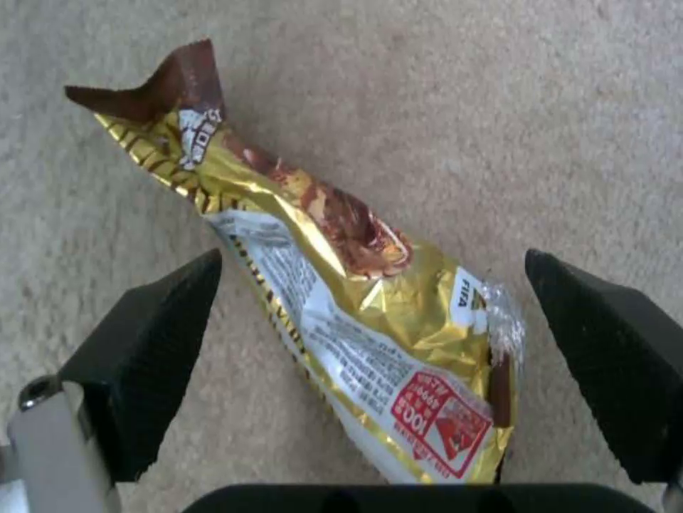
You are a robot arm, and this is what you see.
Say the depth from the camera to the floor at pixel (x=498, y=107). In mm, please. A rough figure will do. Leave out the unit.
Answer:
166
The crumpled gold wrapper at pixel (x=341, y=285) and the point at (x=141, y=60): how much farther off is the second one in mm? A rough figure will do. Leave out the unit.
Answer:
68
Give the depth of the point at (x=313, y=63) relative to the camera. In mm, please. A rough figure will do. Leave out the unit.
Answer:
178
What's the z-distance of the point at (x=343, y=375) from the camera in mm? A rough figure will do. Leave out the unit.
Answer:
136
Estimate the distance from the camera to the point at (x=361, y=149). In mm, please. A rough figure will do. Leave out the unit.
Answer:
170
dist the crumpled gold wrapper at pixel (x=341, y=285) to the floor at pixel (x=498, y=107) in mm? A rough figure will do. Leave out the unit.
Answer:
108
